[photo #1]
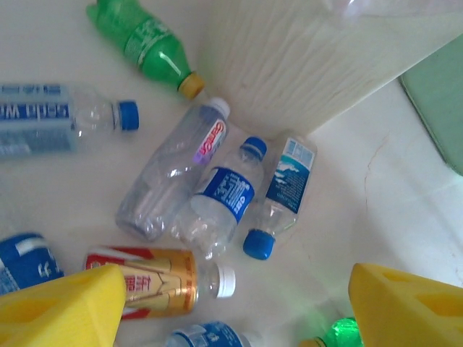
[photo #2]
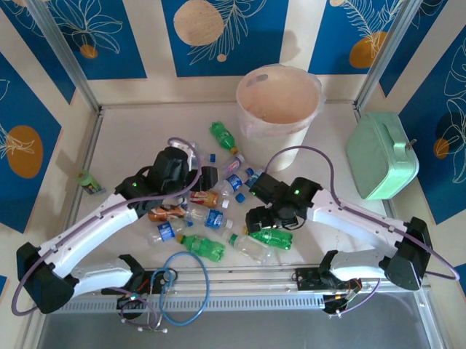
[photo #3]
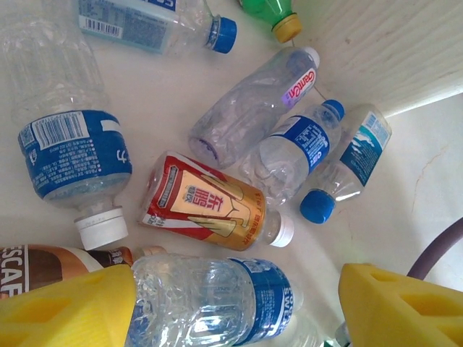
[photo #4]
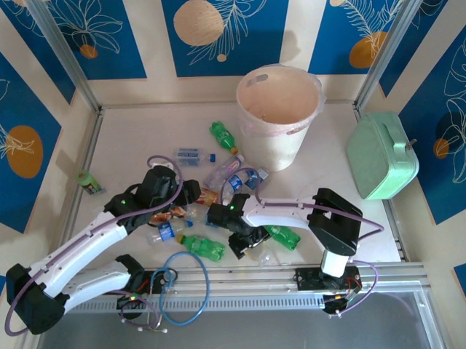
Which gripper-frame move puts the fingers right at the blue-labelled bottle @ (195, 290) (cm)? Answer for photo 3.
Left by 2.5 cm; down by 7.4 cm; forward by 6.1 cm
